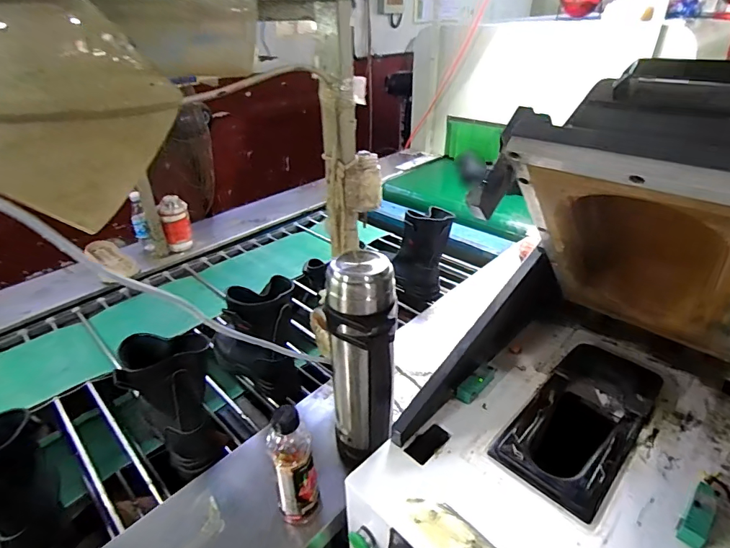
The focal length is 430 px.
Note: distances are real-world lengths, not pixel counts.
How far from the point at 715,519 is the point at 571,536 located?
0.575ft

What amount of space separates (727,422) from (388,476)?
542 mm

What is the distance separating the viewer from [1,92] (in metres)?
0.41

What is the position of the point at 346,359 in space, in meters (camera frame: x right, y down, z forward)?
(-0.030, 0.139, 0.694)

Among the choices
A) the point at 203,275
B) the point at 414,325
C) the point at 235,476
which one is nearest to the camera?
the point at 235,476

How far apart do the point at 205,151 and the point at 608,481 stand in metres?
1.45

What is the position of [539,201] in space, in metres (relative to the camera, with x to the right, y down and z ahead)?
(0.224, -0.093, 0.552)

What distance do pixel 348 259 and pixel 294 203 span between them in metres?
1.32

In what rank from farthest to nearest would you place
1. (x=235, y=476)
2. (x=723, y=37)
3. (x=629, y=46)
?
(x=723, y=37)
(x=629, y=46)
(x=235, y=476)

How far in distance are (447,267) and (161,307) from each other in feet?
2.76

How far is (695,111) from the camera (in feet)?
1.44

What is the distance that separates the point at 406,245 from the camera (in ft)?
4.01

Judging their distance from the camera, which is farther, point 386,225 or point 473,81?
point 473,81

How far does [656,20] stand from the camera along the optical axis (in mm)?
1533

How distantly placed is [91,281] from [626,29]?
2059 mm

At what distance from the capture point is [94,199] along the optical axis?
43.7cm

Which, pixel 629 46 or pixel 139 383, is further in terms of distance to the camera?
pixel 629 46

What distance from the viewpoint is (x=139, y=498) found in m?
1.15

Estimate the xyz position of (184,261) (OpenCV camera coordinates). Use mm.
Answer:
(-593, -42, 1395)

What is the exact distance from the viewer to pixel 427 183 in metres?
2.13

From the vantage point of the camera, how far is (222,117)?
2.48 meters

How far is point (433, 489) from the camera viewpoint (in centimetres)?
59.4
